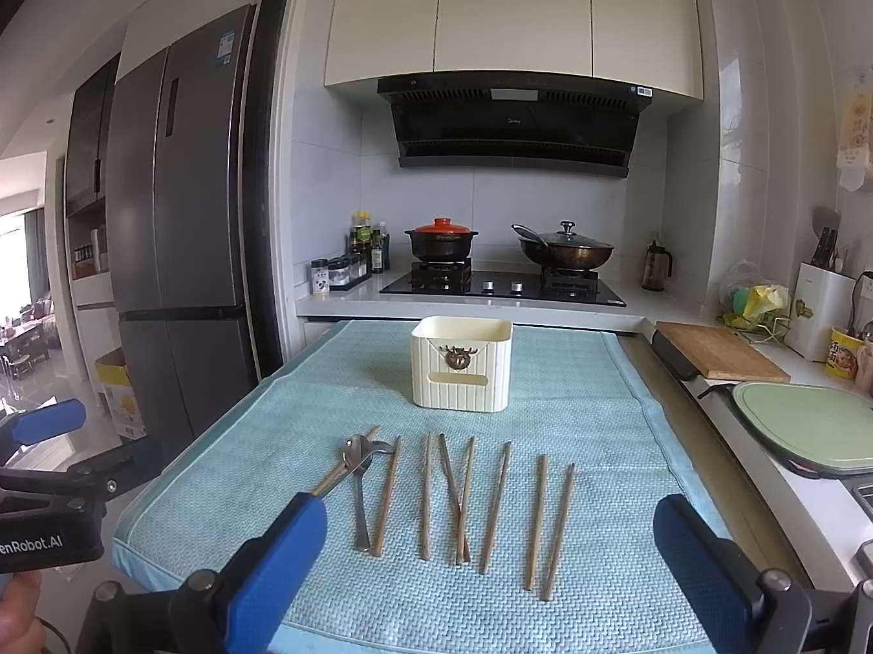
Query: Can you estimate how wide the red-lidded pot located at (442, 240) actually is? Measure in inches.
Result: 7.5
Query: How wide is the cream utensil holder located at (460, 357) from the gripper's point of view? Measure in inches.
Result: 5.9
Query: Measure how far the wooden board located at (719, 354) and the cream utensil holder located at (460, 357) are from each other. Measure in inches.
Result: 19.7
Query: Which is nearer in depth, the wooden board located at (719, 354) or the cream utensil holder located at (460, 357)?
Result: cream utensil holder
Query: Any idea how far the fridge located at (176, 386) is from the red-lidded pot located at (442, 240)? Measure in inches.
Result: 42.4
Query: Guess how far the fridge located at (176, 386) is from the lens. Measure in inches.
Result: 43.3
